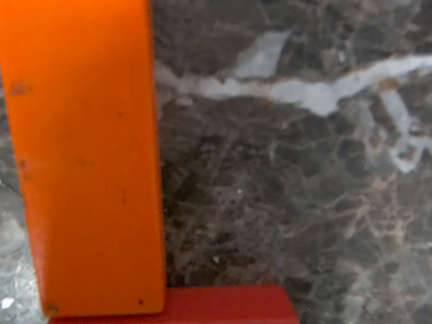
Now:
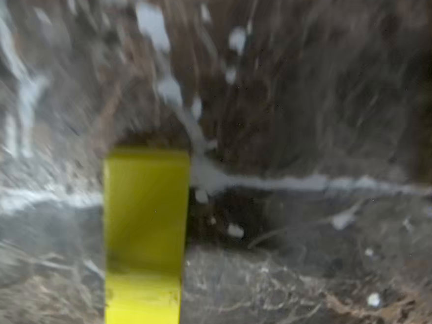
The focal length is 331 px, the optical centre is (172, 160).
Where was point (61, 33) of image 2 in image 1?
out of view
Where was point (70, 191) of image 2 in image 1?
out of view
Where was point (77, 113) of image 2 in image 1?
out of view
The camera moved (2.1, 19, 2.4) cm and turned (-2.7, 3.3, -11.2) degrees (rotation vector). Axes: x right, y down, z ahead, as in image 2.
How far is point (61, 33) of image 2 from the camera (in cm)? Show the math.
Same point in image 1: out of view, so can't triangulate
Depth by eye ≈ 11.0 cm
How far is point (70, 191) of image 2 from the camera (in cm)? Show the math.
Same point in image 1: out of view, so can't triangulate
Depth by eye ≈ 12.7 cm
